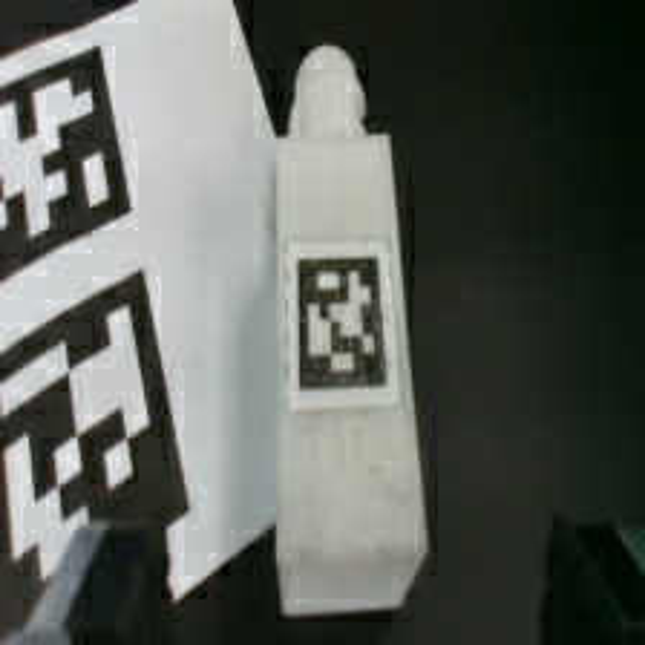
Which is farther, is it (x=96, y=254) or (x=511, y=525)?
(x=96, y=254)

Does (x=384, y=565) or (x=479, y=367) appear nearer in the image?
(x=384, y=565)

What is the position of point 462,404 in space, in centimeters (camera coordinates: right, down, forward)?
(3.9, 1.4, 13.2)

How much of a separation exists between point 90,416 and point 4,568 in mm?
28

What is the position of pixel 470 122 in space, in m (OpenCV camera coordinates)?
(0.052, -0.040, 0.165)

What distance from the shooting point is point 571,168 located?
0.160m

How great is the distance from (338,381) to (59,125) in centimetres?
11.9

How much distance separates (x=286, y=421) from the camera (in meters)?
0.099

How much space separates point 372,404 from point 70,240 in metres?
0.103

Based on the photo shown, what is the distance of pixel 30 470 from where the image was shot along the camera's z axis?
0.121 metres

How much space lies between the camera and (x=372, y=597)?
0.107 m

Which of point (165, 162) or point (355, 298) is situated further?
point (165, 162)

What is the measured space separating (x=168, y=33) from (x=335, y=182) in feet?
0.300

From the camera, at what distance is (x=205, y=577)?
11.6 centimetres

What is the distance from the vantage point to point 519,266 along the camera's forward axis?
0.147m

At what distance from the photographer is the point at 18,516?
11.8cm

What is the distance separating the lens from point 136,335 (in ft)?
0.441

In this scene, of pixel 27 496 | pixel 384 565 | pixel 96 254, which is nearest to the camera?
pixel 384 565

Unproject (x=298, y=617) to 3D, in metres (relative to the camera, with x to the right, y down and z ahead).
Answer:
(-0.007, 0.042, 0.114)

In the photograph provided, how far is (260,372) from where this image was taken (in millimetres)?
133

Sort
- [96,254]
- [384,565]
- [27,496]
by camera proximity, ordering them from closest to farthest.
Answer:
[384,565], [27,496], [96,254]

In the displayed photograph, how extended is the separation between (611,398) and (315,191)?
0.094 m
